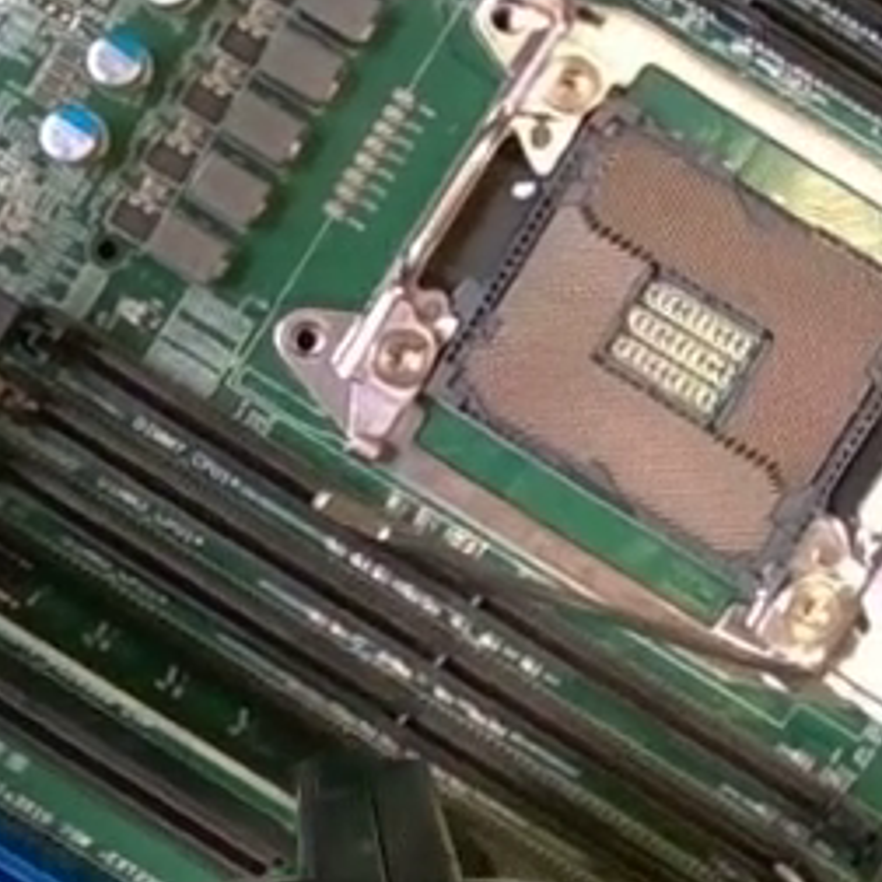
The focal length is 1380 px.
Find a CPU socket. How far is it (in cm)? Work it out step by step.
Location: (680, 351)
Opposite edges: (553, 581), (824, 128)
Apparent size = sqrt((824 - 553)^2 + (581 - 128)^2) = 528 px
Physical size: about 7.8 cm
Depth = focal length * physical size / apparent size = 1380 * 7.8 / 528 = 20.4 cm
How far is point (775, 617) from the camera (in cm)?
19.8
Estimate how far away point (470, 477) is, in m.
0.203
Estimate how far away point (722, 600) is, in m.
0.202
